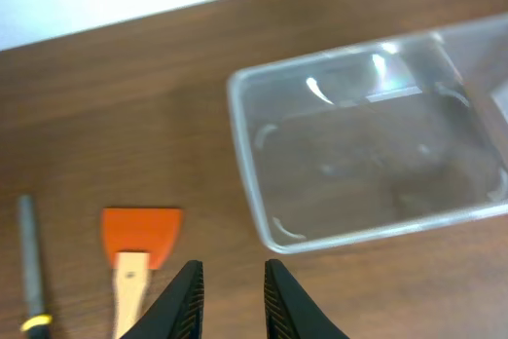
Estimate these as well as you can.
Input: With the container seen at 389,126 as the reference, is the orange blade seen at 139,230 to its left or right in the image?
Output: Left
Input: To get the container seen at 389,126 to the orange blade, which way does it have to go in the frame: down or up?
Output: Down
